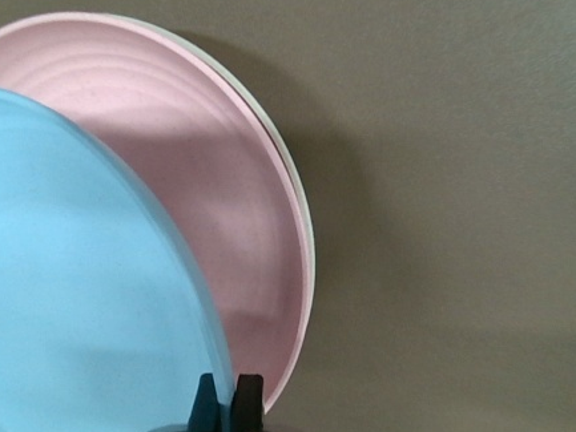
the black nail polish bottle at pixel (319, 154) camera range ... not in the image
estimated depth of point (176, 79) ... 19 centimetres
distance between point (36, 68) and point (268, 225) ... 11 centimetres
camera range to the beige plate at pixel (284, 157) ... 20 centimetres
